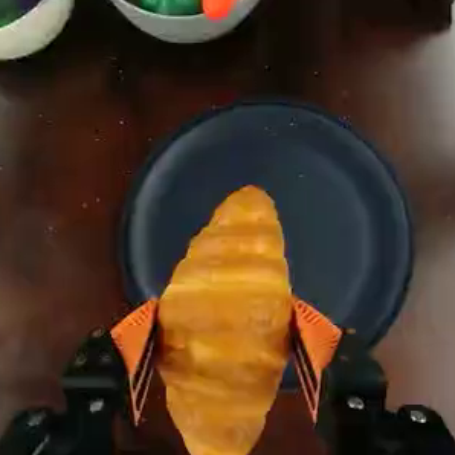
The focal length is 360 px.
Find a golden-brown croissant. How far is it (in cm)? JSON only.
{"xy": [225, 307], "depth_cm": 16.5}
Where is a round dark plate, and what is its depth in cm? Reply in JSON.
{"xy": [333, 187], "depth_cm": 33.5}
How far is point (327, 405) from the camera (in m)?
0.129
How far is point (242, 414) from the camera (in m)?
0.164
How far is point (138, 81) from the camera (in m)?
0.359
